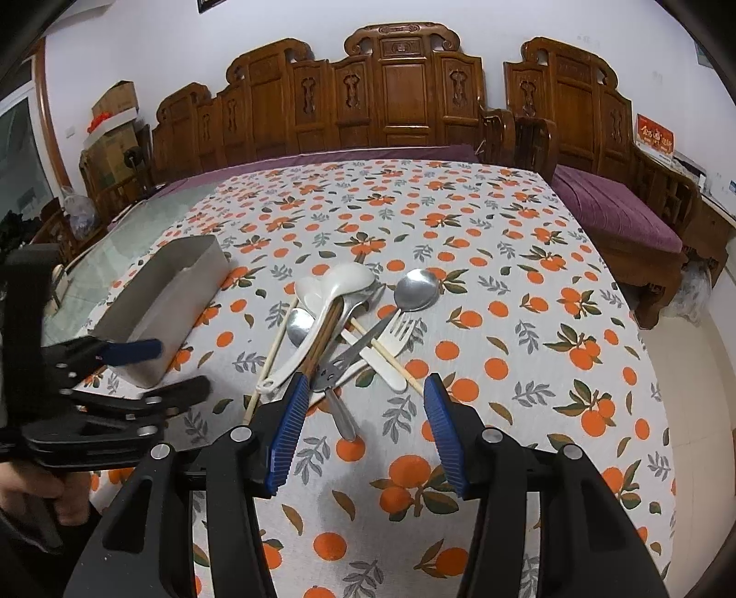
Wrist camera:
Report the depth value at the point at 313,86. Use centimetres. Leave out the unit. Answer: 103.4
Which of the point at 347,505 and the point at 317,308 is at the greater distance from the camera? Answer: point at 317,308
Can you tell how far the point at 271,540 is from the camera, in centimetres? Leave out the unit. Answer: 13.6
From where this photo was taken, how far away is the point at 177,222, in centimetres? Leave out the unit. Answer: 54.0
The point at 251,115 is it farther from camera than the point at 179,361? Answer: yes
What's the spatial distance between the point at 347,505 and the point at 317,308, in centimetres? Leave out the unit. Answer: 17.7
